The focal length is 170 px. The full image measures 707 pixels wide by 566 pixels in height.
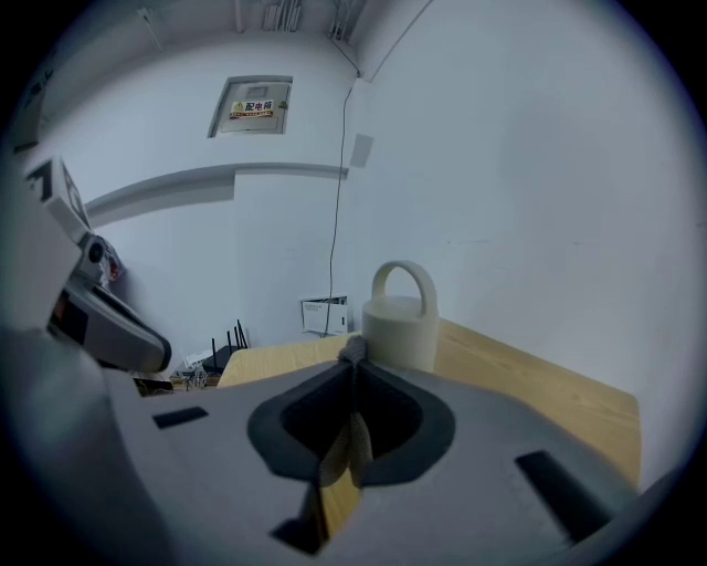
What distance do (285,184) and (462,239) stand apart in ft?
3.017

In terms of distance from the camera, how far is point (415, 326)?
0.316 feet

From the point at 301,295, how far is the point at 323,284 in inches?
5.86

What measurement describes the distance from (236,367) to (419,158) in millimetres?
827

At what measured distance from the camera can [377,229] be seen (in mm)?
860

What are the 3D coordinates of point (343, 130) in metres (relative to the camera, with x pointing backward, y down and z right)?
(-0.834, -0.921, -0.077)

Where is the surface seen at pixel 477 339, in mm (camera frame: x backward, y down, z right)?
(-355, 154, 311)

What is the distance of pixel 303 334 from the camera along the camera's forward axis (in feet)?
3.312

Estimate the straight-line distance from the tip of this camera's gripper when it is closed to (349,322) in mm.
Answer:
1009

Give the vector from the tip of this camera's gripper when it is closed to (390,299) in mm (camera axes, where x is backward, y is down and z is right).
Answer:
(-29, -37, 36)

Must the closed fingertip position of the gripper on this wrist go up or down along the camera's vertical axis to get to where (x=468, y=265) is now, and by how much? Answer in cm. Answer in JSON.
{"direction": "up", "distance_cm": 9.0}

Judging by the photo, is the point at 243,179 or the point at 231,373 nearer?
the point at 231,373

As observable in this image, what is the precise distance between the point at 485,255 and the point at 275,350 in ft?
1.855

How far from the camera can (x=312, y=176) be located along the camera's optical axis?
877 mm

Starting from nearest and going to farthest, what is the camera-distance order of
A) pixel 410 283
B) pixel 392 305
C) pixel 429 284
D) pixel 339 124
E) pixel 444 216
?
pixel 429 284
pixel 392 305
pixel 444 216
pixel 410 283
pixel 339 124

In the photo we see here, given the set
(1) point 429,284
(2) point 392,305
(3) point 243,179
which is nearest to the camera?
(1) point 429,284

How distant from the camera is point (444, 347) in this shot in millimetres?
345

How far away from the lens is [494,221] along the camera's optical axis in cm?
32.5

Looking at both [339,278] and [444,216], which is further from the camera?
[339,278]

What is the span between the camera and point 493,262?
34.3cm

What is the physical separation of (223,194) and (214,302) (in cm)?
66.7

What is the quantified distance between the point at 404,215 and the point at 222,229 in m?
1.013

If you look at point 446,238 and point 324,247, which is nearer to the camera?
point 446,238

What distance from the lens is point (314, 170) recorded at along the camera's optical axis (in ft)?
2.854

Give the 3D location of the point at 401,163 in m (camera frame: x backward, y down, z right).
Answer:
(-0.611, -0.493, 0.196)

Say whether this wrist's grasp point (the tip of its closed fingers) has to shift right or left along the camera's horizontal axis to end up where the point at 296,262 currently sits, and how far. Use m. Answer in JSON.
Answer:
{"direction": "left", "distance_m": 0.331}

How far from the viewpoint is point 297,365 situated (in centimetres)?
30.4
